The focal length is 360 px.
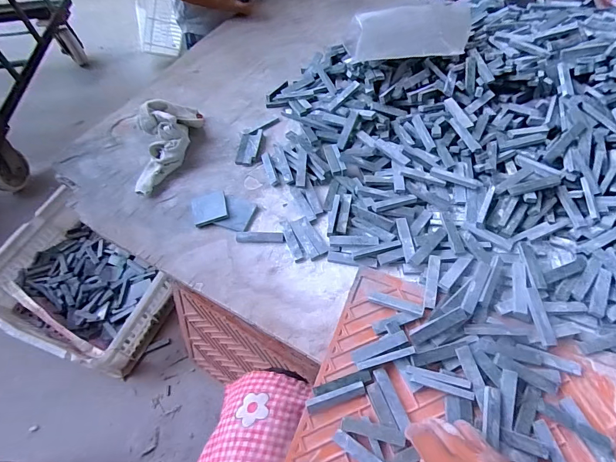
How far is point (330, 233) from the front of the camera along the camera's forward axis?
478 mm

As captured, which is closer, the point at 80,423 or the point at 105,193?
the point at 105,193

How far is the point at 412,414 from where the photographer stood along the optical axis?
1.247 ft

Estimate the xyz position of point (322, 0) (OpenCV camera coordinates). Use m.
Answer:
(0.032, -0.497, 0.788)

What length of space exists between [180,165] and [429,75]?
1.357 feet

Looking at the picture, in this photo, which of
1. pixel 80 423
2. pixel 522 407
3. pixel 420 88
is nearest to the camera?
pixel 522 407

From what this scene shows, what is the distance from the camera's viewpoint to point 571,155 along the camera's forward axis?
1.607ft

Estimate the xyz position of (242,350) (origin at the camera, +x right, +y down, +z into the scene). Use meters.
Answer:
(-0.119, 0.217, 0.663)

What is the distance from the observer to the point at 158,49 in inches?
50.16

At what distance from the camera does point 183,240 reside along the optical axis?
49.1 cm

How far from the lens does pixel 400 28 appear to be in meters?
0.538

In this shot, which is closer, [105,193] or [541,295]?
[541,295]

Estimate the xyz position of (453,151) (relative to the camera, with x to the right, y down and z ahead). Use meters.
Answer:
(0.206, -0.113, 0.517)

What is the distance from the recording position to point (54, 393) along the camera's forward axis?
2.441 ft

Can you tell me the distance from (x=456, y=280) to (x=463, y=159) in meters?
0.183

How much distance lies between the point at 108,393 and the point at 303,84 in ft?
2.453

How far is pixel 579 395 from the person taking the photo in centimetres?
37.1

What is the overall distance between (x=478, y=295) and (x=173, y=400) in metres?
0.681

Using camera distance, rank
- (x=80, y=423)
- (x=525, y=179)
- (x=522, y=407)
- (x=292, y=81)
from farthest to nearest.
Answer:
(x=80, y=423) > (x=292, y=81) > (x=525, y=179) > (x=522, y=407)

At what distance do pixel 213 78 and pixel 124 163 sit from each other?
0.776 feet

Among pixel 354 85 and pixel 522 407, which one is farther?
pixel 354 85

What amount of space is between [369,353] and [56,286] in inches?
29.06

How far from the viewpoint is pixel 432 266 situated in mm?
443
